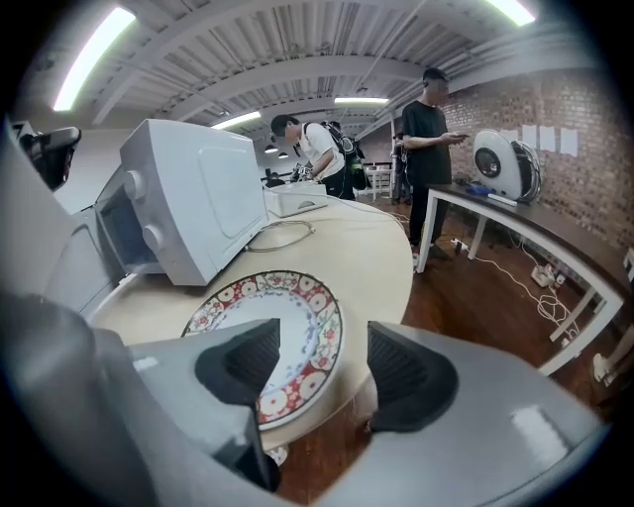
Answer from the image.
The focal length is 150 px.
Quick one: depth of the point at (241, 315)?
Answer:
The point at (241, 315) appears at a camera distance of 0.156 meters.
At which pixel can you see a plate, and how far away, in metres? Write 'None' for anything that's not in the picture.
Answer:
(296, 316), 0.147 meters
